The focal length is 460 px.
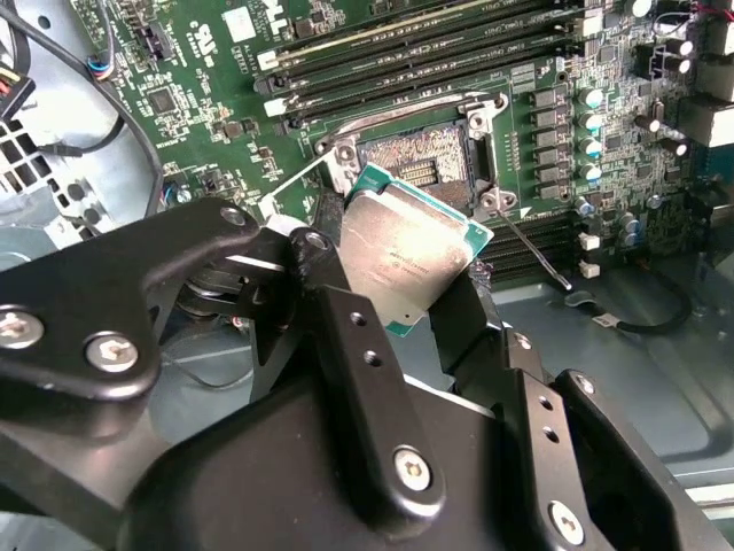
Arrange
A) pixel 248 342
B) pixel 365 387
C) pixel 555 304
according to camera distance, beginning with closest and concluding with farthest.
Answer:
pixel 365 387
pixel 555 304
pixel 248 342

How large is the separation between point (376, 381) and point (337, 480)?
17mm

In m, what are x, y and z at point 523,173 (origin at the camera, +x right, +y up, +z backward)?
(0.088, 0.055, -0.253)

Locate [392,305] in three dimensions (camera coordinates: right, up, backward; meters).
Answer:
(0.009, -0.011, -0.155)

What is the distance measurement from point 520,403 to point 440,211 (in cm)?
7.3

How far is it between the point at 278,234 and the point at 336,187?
4.96 inches

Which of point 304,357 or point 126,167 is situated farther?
point 126,167

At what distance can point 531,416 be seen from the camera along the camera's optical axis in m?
0.088

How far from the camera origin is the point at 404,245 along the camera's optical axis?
147 millimetres

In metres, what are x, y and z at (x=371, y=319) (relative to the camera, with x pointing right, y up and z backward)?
(0.001, -0.009, -0.091)

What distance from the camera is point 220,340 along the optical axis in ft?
1.083

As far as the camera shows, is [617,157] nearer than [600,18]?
No

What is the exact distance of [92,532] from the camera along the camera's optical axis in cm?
5.6

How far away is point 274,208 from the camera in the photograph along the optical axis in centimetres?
26.7

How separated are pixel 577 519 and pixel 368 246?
98 millimetres

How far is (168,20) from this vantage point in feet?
0.702

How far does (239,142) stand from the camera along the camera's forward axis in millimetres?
246

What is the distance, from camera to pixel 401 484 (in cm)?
6.0

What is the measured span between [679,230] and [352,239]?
8.95 inches

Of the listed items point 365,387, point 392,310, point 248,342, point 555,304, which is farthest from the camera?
point 248,342

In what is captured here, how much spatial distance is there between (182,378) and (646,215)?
12.25 inches

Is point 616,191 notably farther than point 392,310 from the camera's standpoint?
Yes

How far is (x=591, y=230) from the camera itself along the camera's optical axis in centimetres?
25.3
